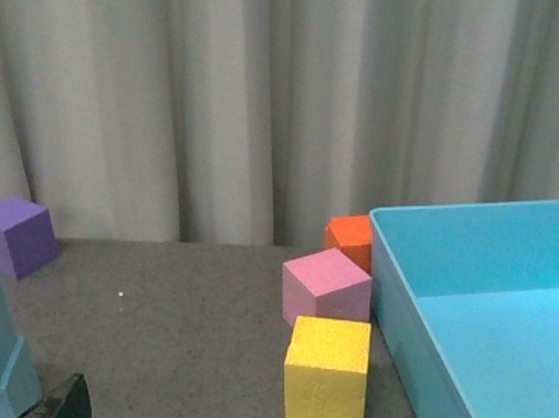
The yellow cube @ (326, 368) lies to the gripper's right.
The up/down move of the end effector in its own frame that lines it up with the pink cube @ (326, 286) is 21 cm down.
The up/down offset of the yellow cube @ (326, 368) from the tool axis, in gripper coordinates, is 21 cm down.
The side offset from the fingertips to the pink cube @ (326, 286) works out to 3 cm right.
